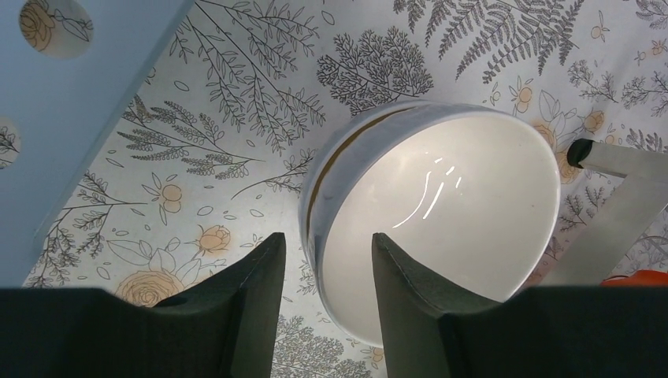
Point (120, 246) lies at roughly 20.0 cm from the camera.
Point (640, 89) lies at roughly 26.5 cm from the camera.
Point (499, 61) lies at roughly 22.6 cm from the camera.
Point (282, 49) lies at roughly 18.9 cm from the camera.
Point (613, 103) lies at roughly 26.2 cm from the camera.
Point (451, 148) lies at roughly 17.6 cm from the camera.
